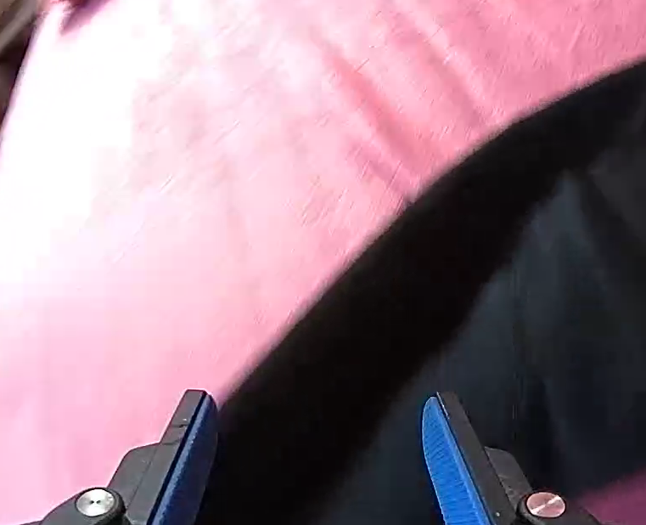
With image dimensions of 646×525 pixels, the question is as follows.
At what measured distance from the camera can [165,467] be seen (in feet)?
0.28

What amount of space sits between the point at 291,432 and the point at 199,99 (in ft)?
0.97

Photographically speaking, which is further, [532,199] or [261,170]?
[261,170]

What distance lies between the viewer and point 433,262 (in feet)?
0.67

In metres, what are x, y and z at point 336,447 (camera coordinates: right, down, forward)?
(0.005, 0.073, 0.198)

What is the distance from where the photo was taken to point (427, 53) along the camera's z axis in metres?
0.30

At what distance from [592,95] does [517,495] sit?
0.627 ft

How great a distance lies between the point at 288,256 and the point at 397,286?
0.10m

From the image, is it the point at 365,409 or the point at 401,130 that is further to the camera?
the point at 401,130

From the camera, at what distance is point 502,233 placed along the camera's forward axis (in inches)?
7.92

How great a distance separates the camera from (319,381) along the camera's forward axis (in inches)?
7.98

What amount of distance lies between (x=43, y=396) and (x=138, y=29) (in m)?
0.41

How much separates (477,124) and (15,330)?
1.370 ft

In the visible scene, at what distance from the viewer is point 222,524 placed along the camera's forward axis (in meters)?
0.20

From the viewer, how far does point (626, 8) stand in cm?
24.2

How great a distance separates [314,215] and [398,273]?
97 mm

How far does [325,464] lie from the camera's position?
0.20m

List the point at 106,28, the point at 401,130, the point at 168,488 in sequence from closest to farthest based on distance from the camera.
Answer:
the point at 168,488, the point at 401,130, the point at 106,28

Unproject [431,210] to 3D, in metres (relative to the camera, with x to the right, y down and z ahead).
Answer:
(0.044, -0.021, 0.210)

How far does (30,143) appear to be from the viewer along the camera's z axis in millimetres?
574

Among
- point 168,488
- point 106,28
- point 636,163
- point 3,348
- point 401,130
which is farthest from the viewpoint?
point 106,28

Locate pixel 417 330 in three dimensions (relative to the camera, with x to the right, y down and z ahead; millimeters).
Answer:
(37, 26, 201)
